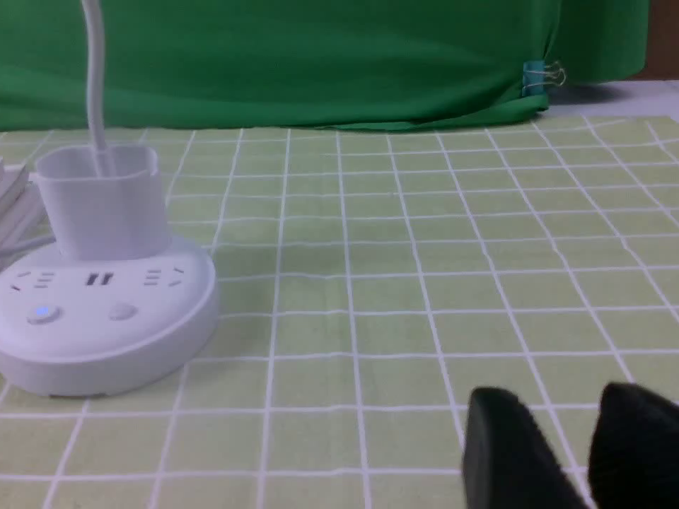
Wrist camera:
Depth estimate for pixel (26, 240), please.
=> Looking through the camera, pixel (26, 240) is about 446 millimetres away.
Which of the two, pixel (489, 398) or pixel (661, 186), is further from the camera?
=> Of pixel (489, 398) and pixel (661, 186), the more distant from the viewpoint is pixel (661, 186).
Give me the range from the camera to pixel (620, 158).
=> The camera is separated from pixel (620, 158) by 592 millimetres.
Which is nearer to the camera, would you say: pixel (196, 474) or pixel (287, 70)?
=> In the depth comparison of pixel (196, 474) and pixel (287, 70), the closer one is pixel (196, 474).
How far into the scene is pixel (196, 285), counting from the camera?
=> Judging by eye, pixel (196, 285) is 374 millimetres from the camera.
